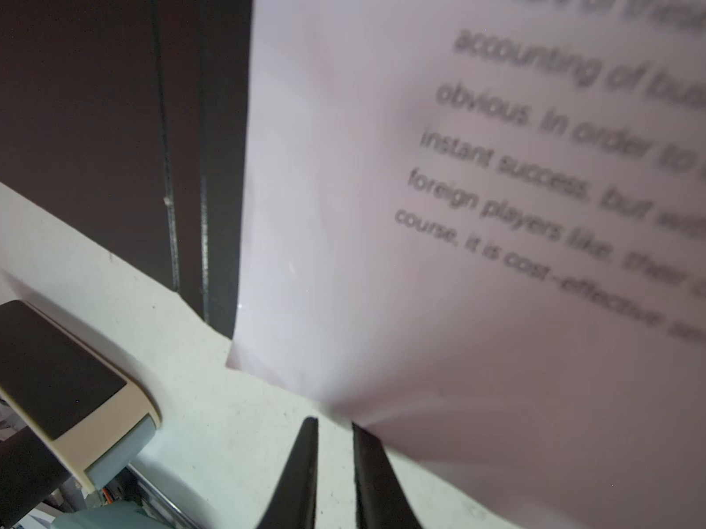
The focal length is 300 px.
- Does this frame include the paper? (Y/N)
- Y.
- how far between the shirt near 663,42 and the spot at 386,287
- No shirt visible.
